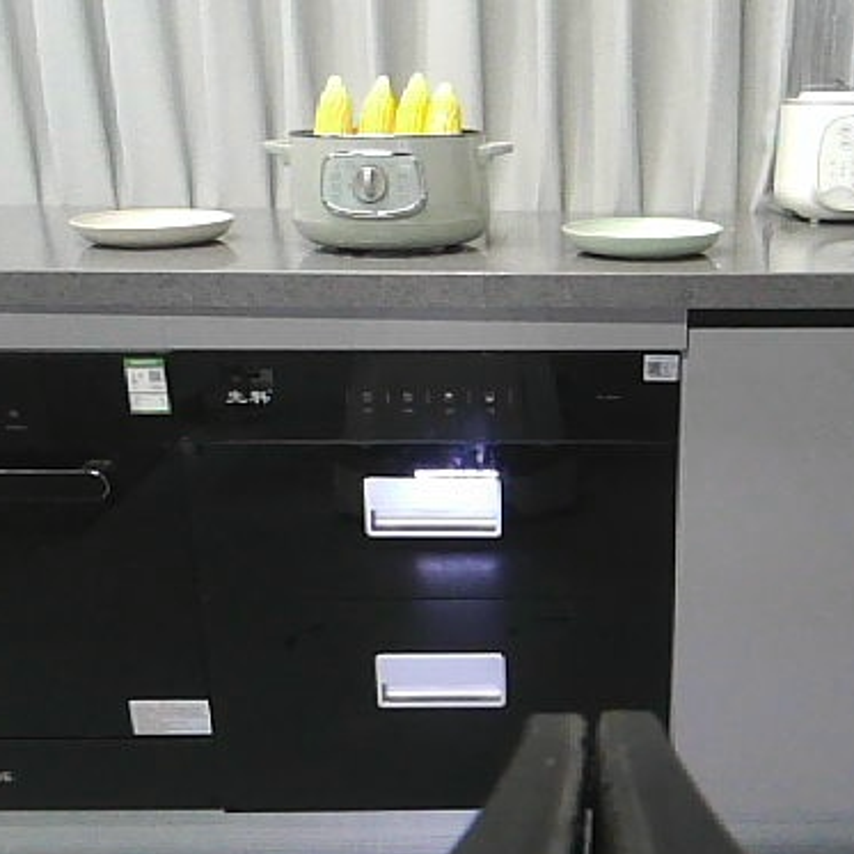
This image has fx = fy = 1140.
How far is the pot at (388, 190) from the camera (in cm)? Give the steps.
Real span ≈ 12.7 cm
Opposite edges: (388, 136), (388, 250)
Span in the image = 250 − 136 = 114 px
Distance from the camera = focal length × real span / span in the image = 1140 × 12.7 / 114 = 127.0 cm
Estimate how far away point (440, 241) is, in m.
1.37
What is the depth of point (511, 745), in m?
1.50
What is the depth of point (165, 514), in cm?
137.2
